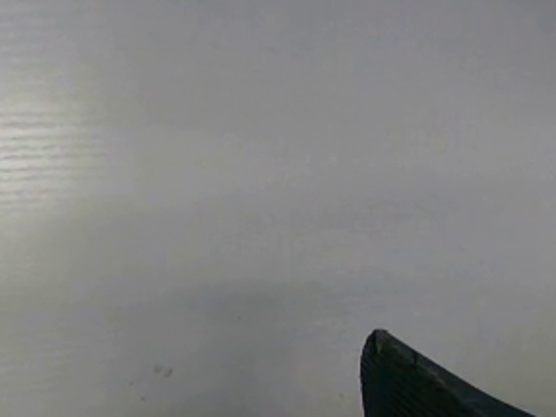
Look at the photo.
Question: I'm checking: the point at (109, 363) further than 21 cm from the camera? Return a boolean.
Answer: true

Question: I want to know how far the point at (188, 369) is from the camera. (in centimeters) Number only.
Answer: 35.4

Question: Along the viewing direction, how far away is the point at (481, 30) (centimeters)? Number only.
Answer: 39.3

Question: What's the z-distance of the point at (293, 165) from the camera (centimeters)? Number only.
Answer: 36.7

